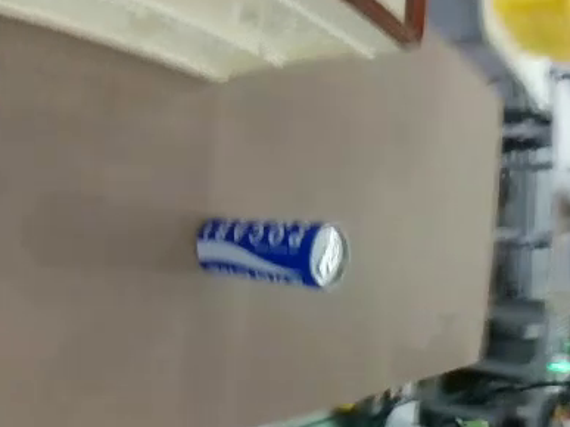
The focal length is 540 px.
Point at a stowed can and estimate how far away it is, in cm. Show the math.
Location: (261, 249)
Edge pixels: (269, 280), (274, 222)
Apparent span = √((274 − 269)² + (280 − 222)²) = 58 px
Real span ≈ 4.6 cm
Distance from the camera = focal length × real span / apparent span = 540 × 4.6 / 58 = 42.8 cm
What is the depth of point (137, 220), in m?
0.424
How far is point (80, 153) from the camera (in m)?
0.373
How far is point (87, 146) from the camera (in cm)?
37.8
